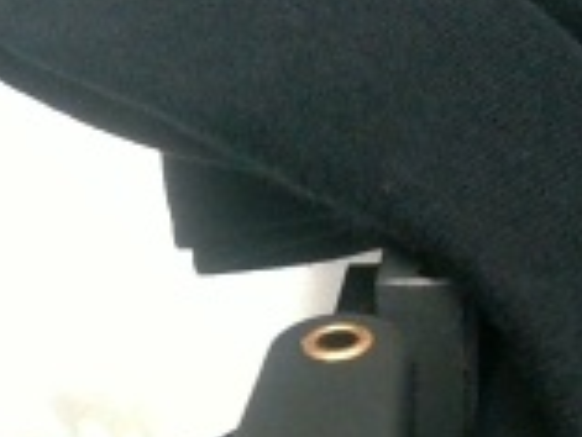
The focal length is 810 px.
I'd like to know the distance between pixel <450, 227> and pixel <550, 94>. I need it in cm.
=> 2.0 centimeters
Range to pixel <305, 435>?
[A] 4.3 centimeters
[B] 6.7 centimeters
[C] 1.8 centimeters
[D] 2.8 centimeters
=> [B]
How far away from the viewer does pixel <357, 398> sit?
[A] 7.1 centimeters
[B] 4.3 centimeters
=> [A]
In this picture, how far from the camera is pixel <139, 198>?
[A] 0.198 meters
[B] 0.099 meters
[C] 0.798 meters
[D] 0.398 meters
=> [A]
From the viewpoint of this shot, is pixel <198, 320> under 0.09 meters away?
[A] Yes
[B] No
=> [B]
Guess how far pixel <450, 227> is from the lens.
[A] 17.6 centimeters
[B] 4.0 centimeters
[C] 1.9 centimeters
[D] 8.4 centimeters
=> [D]
